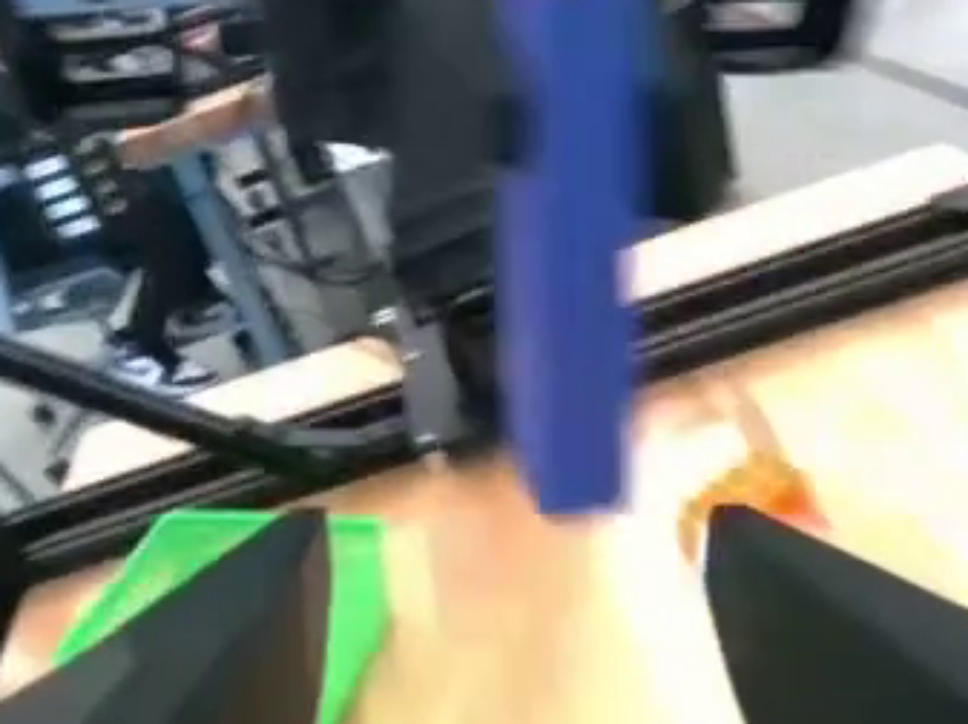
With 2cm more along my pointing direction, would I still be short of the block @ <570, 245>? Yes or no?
yes

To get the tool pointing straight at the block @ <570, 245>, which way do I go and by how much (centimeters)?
0.7cm right, 2.7cm up

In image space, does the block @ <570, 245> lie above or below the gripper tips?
above

